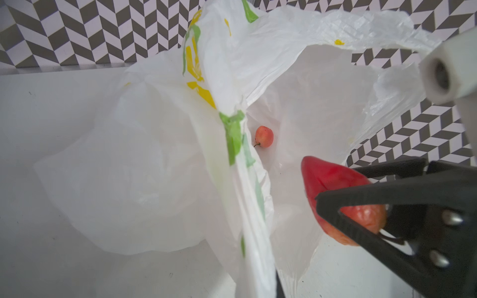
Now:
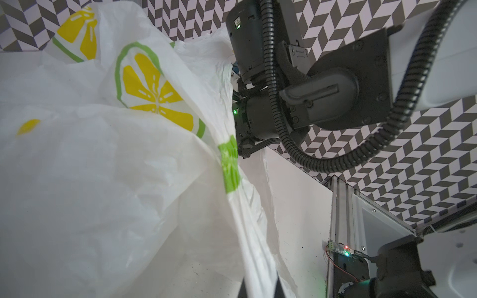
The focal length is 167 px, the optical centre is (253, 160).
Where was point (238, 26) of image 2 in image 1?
moved
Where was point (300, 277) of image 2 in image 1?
out of view
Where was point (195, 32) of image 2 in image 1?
hidden
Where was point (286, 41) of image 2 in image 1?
out of view
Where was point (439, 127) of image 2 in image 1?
out of view
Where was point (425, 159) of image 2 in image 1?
out of view
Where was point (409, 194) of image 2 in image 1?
out of view
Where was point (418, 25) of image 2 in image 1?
out of view
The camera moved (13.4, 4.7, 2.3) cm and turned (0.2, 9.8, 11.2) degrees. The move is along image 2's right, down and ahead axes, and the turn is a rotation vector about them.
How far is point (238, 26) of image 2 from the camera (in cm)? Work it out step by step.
In image 1: it moved, so can't triangulate
Estimated depth ≈ 16.4 cm
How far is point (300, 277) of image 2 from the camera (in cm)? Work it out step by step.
In image 1: out of view, so can't triangulate
Estimated depth ≈ 26.9 cm
